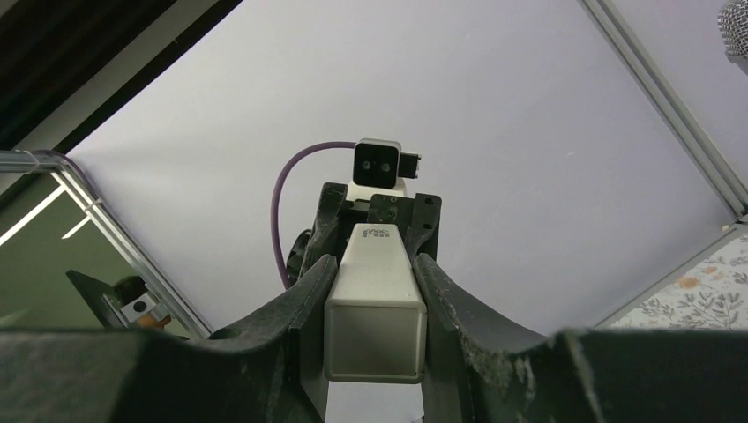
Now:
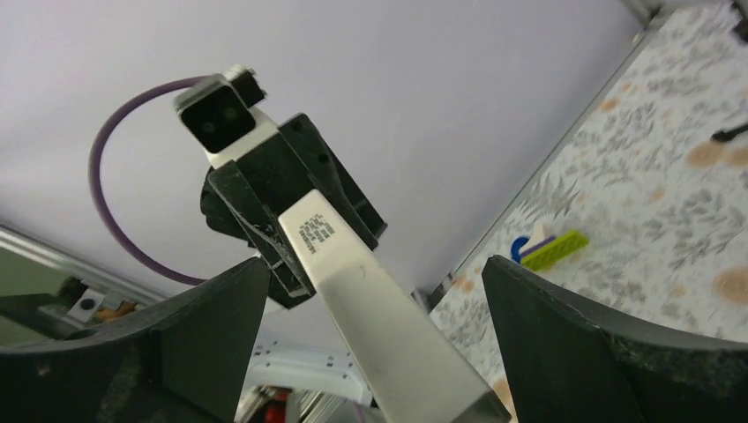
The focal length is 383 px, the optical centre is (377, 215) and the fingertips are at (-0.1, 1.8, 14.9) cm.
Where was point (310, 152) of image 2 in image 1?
[422, 218]
